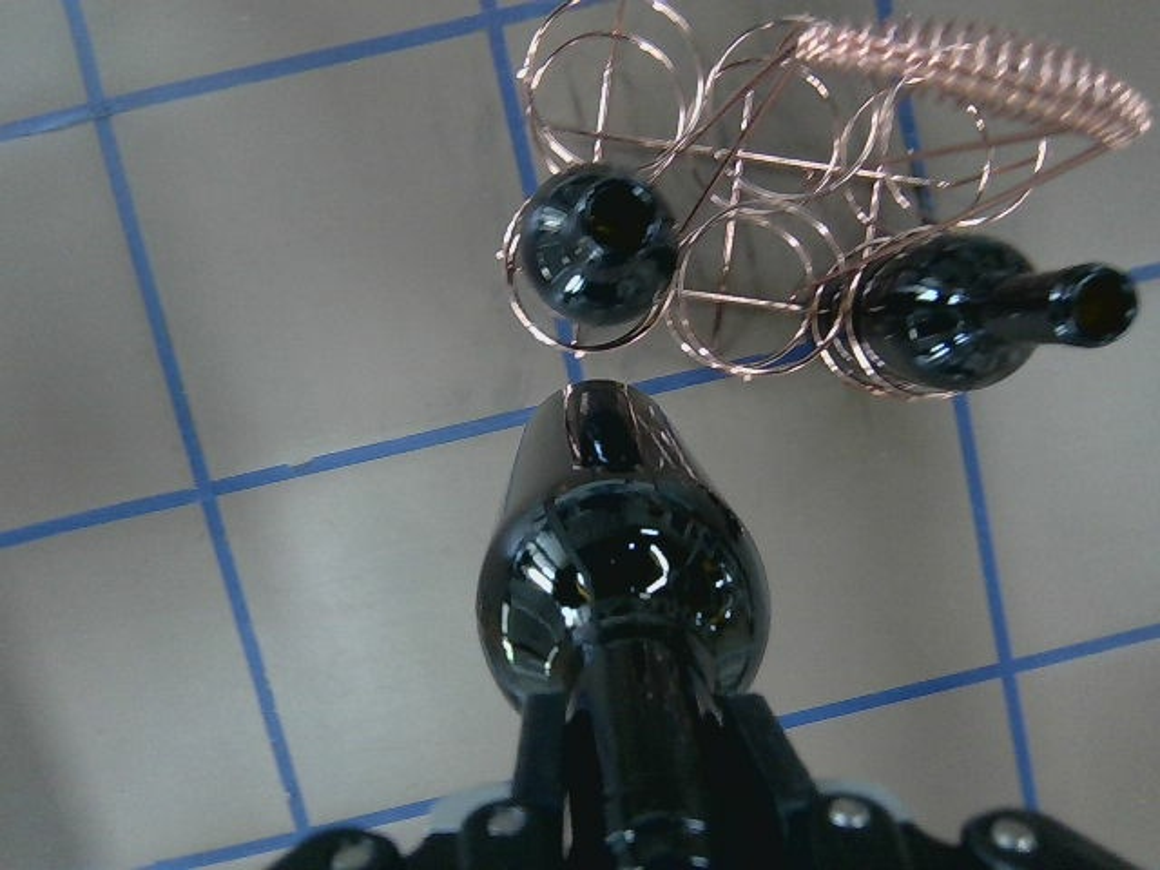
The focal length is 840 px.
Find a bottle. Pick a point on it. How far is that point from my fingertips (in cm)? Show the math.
Where the fingertips would meet: pixel (645, 738), depth ≈ 16.0 cm
Bottle: pixel (948, 316), depth ≈ 35.4 cm
Ahead = object depth − fingertip depth = 35.4 − 16.0 = 19.4 cm
Right of the fingertips ≈ 14.2 cm
Down from the fingertips ≈ -10.8 cm
Straight-line distance = √(ahead² + right² + down²) = √(19.4² + 14.2² + (-10.8)²) = 26.4 cm
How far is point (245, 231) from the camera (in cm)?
51.2
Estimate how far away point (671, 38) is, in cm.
50.8
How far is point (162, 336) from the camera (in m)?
0.517
